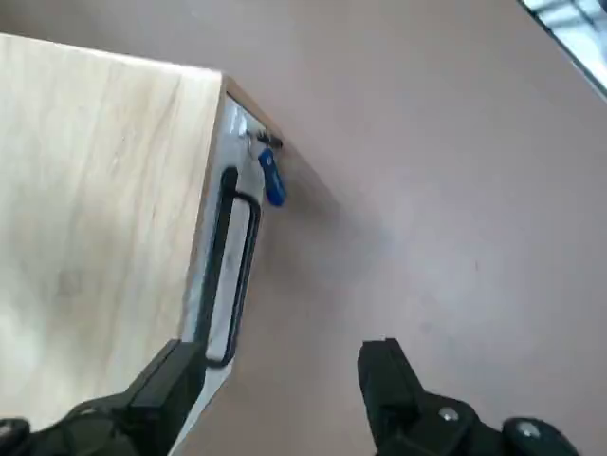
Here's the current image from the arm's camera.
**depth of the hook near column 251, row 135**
~35.0 centimeters.

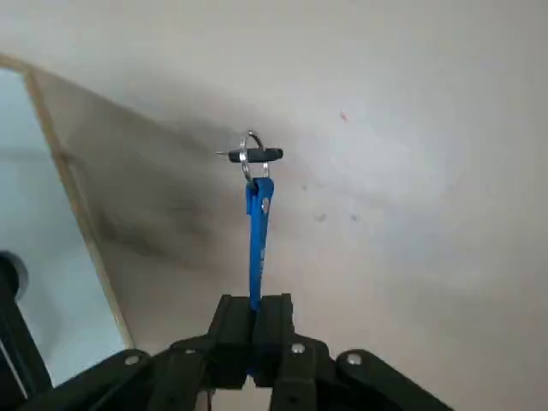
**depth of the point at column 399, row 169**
~33.1 centimeters.

